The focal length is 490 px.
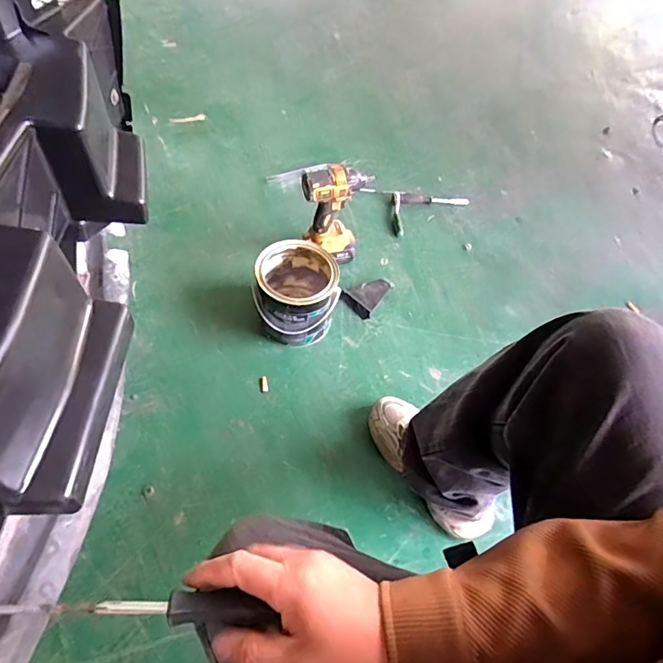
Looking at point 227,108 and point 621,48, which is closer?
point 227,108

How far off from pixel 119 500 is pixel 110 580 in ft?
0.398

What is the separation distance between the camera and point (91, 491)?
0.641 m

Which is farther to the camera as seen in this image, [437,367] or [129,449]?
[437,367]

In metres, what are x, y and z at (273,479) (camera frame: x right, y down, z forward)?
(-0.104, 0.263, 0.869)

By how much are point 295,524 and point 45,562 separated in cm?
30.6

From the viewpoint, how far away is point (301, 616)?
0.330 metres

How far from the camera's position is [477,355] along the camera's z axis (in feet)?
3.433

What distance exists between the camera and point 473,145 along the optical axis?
1.412 m

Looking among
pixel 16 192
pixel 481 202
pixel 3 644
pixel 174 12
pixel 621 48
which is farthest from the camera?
pixel 621 48

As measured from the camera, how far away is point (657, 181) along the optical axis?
1431mm

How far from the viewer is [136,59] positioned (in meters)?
1.509

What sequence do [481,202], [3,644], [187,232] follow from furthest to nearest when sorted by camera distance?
[481,202]
[187,232]
[3,644]

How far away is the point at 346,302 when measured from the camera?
1090 millimetres

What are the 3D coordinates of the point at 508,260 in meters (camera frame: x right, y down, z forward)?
(0.442, -0.176, 1.222)

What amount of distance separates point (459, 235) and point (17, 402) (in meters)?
1.068

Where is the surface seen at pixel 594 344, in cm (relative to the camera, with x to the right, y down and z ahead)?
(23.6, 1.2, 43.9)

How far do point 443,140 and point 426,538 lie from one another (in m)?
1.103

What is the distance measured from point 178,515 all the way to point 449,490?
44.9cm

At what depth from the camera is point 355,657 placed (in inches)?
12.74

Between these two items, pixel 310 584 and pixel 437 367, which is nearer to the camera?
pixel 310 584

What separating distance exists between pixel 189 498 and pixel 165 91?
3.905 ft

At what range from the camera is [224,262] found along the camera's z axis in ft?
3.707
